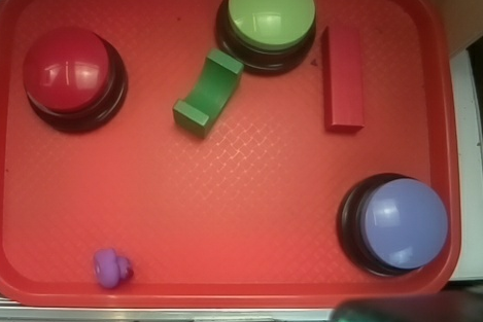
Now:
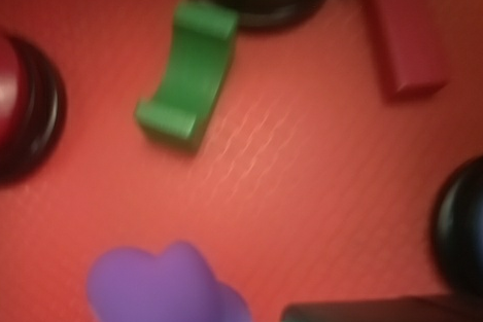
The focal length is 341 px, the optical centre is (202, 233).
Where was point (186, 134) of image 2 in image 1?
[202, 125]
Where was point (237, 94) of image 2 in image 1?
[235, 108]
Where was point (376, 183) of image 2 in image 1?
[309, 179]
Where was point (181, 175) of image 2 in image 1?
[191, 151]
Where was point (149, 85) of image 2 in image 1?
[182, 91]
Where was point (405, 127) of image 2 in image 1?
[334, 149]
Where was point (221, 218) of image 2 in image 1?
[211, 182]
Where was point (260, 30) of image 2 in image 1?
[257, 72]
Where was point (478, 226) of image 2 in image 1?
[361, 212]
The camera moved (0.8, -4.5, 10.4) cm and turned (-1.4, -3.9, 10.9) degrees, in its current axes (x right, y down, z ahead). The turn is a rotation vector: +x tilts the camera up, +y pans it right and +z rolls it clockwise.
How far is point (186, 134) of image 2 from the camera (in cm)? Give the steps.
In image 1: (202, 125)
Lens distortion: small
With the camera's turn undone = (202, 125) rotated by (1.4, 3.9, -10.9) degrees = (204, 116)
Shift in x = 204 - 186 = 18 px
Pixels from centre = 204 - 202 = 2 px
Depth = (focal length * move right - pixels from centre * move ahead) / shift = (341 * 0.8 - 2 * 10.4) / 18 = (272.8 - 20.8) / 18 = 252 / 18 = 14.0 cm
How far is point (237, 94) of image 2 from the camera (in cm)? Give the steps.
In image 1: (235, 108)
Lens distortion: small
With the camera's turn undone = (235, 108) rotated by (1.4, 3.9, -10.9) degrees = (233, 91)
Shift in x = 233 - 237 = -4 px, too small to triangulate
Depth by eye ≈ 18.2 cm
